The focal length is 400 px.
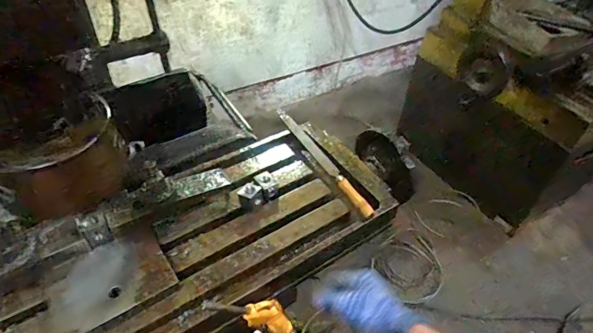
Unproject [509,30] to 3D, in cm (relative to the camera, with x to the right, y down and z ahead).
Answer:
(60.5, -38.7, 110.4)

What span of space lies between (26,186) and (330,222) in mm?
376

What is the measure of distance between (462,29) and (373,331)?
53.31 inches

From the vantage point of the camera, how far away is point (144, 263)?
1.689 ft

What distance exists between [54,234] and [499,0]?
1193 mm

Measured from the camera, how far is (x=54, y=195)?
0.505 meters

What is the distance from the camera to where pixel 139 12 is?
1507 mm

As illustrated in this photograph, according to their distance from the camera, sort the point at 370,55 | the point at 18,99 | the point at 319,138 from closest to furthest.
1. the point at 18,99
2. the point at 319,138
3. the point at 370,55

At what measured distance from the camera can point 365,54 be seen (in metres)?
2.253

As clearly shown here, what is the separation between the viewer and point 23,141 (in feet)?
1.338

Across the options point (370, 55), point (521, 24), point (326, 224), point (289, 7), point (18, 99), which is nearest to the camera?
point (18, 99)

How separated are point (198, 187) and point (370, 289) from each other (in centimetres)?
27.0

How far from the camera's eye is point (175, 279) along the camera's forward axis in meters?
0.507

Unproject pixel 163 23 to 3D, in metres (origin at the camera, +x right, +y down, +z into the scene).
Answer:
(-0.506, -0.548, 1.587)

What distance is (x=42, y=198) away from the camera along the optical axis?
0.498 m

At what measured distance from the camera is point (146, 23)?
1528mm

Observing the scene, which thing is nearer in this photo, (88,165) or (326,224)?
(88,165)

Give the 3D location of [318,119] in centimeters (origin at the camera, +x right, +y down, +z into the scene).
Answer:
(13.5, -27.8, 239.6)

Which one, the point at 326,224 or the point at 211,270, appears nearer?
the point at 211,270

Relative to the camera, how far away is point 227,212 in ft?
1.924

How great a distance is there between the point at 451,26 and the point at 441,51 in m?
0.115

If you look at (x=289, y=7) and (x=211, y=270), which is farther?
(x=289, y=7)

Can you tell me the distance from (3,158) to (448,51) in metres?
1.554
